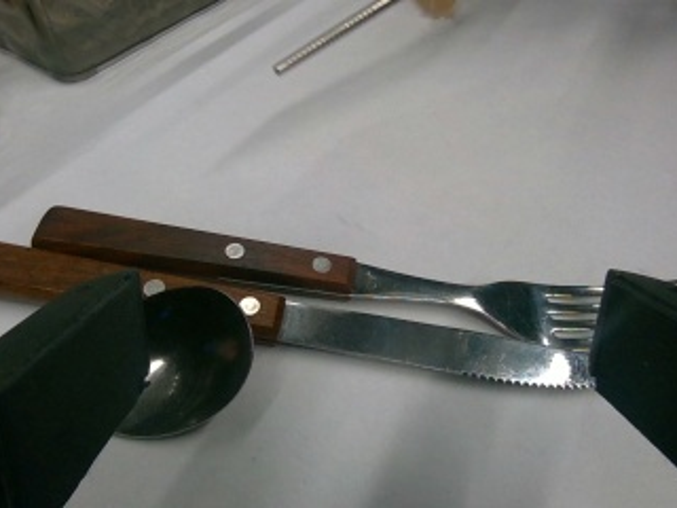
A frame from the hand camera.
### The point at (551, 265) is how far from the camera in cm?
16.5

### How far away does the point at (544, 255) sit from the point where this was shot in cm?
16.7

### Tell me the distance from the camera to the point at (390, 250). In cm, please.
15.9

### the point at (301, 115) further from lens than the point at (631, 51)
Yes or no?
no

